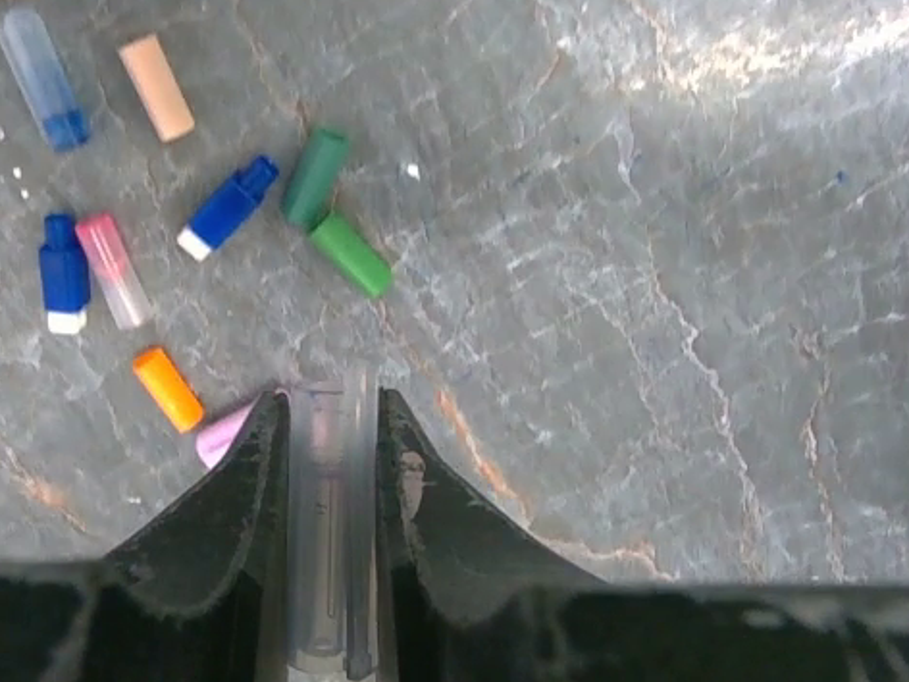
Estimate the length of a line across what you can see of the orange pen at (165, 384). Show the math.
True span ≈ 3.3 cm
Endpoints: (144, 353), (194, 426)
Span in pixels = √((194 - 144)² + (426 - 353)²) = 88 px
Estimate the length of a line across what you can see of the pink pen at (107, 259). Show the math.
True span ≈ 4.0 cm
Endpoints: (90, 216), (136, 326)
Span in pixels = √((136 - 90)² + (326 - 216)²) = 119 px
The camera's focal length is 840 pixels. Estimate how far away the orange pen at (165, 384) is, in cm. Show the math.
Depth = focal length · true span / span in pixels = 840 · 3.3 / 88 = 31.5 cm
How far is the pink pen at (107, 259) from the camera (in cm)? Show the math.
Depth = focal length · true span / span in pixels = 840 · 4.0 / 119 = 28.2 cm
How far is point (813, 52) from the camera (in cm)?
23.5
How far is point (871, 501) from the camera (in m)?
0.29
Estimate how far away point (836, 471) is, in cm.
29.1
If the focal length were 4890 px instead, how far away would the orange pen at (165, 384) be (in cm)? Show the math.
Depth = focal length · true span / span in pixels = 4890 · 3.3 / 88 = 183.4 cm
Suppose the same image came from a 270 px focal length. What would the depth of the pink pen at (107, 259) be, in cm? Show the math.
Depth = focal length · true span / span in pixels = 270 · 4.0 / 119 = 9.1 cm
